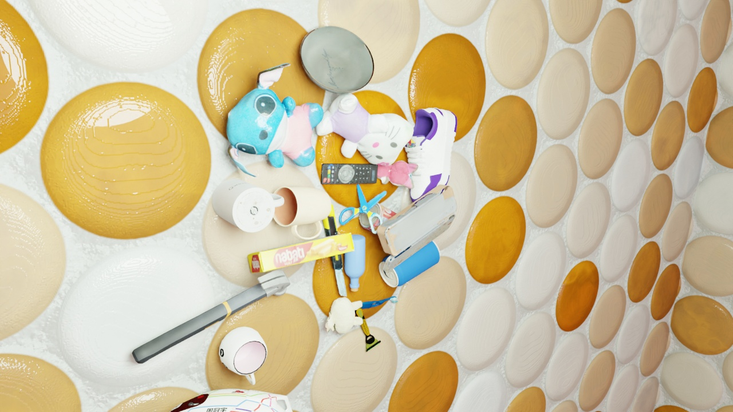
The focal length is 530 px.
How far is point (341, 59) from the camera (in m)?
1.020
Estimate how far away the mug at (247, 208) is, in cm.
99.5
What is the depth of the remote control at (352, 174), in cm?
116.6
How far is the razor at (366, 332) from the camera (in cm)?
129.2
